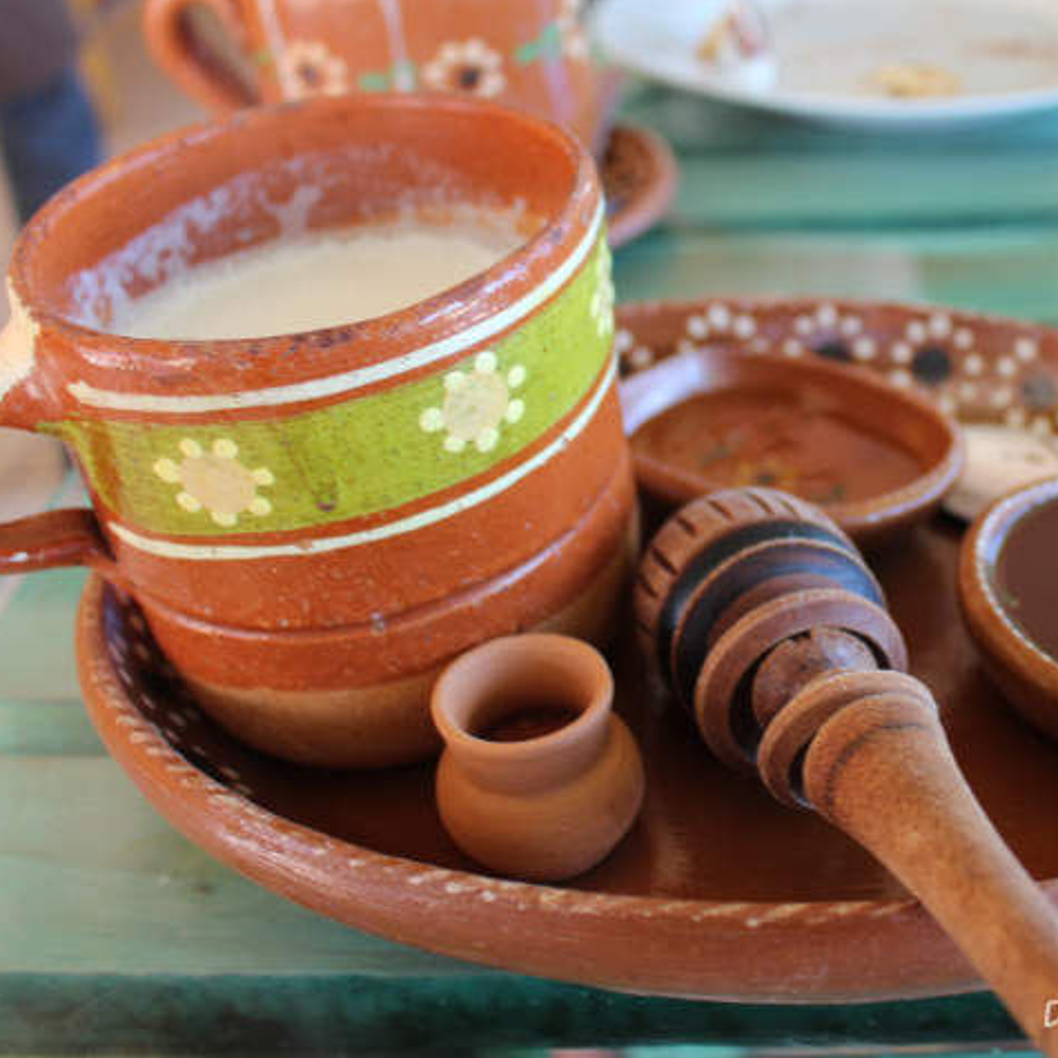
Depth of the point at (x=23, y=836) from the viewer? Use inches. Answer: approx. 14.3 inches
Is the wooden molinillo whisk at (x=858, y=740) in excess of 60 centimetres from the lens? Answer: no
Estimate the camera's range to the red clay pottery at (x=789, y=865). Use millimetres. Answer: approx. 338 millimetres
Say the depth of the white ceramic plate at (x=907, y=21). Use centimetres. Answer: approx. 75.7 centimetres
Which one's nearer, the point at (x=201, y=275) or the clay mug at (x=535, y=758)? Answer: the clay mug at (x=535, y=758)
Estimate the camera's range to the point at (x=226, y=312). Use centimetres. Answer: approx. 37.4 centimetres
